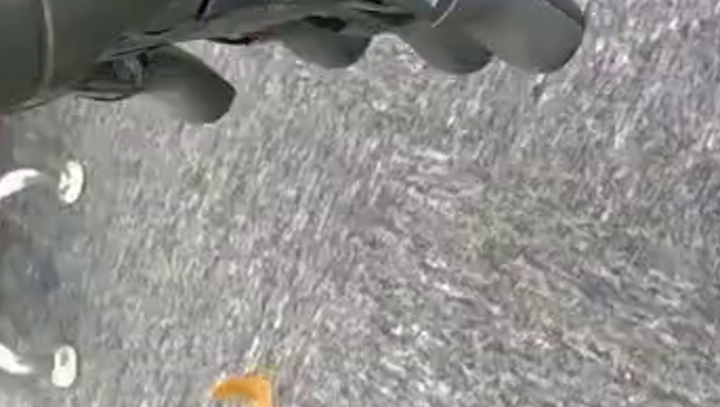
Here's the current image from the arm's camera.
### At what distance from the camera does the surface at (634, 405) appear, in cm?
53.8 cm.

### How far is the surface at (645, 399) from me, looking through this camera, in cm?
About 53.4 cm.

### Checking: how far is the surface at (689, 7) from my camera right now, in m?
Somewhere near 0.545 m.

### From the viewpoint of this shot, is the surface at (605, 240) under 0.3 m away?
no

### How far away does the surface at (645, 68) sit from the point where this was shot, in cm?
Depth: 55.6 cm.

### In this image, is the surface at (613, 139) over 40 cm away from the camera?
yes

